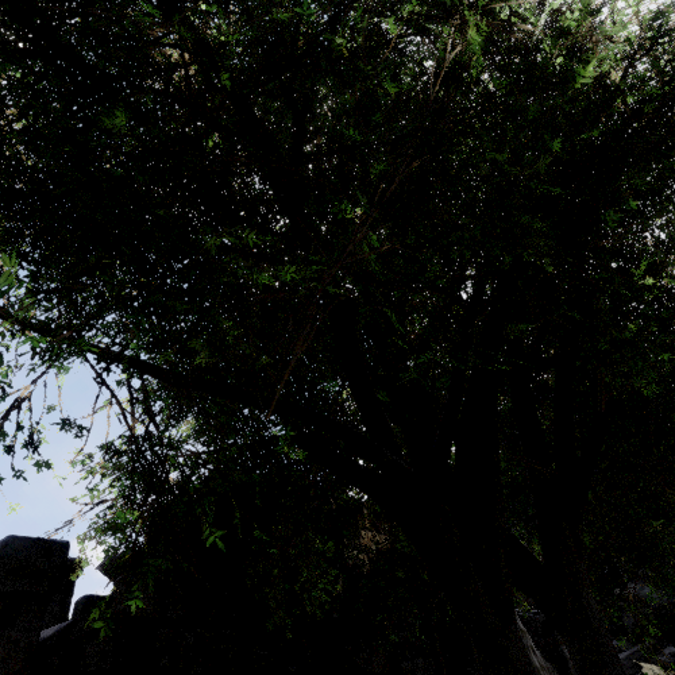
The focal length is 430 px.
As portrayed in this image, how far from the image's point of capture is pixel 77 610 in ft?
15.6

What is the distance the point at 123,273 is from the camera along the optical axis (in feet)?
8.70

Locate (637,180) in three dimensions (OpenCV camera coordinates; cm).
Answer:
(278, -146, 364)

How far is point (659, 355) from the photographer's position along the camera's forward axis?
4.85 metres

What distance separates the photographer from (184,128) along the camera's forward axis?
2.63m

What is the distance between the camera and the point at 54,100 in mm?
2377

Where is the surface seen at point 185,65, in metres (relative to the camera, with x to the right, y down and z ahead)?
(-0.91, -1.67, 2.57)

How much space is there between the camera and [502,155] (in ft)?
7.93

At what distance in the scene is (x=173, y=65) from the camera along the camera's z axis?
2400mm

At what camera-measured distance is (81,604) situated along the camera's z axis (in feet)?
15.7

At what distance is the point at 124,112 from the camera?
236 centimetres
